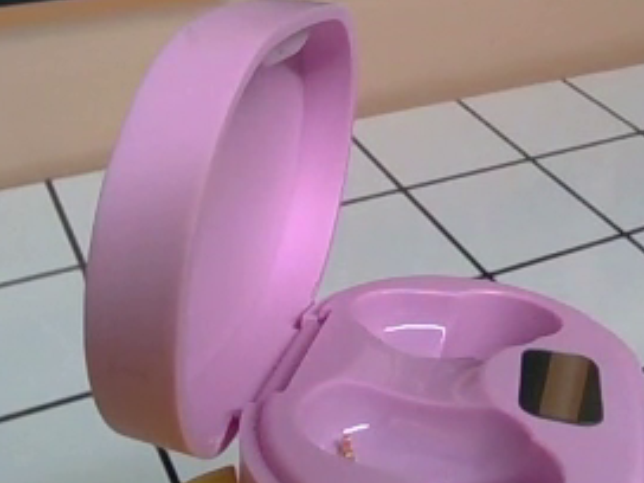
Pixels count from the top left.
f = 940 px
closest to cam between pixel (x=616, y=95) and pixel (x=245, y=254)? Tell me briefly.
Going with pixel (x=245, y=254).
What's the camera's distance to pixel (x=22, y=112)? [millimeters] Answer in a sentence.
The camera is 584 mm from pixel (x=22, y=112).
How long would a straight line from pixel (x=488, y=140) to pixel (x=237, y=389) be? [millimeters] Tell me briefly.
579 mm
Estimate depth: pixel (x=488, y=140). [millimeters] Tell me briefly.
Maybe 654 mm.
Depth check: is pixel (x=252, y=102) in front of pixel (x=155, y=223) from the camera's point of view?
no
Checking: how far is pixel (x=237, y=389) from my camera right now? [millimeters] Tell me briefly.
95 mm, roughly.
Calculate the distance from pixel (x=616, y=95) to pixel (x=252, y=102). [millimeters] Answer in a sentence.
It comes to 665 mm.
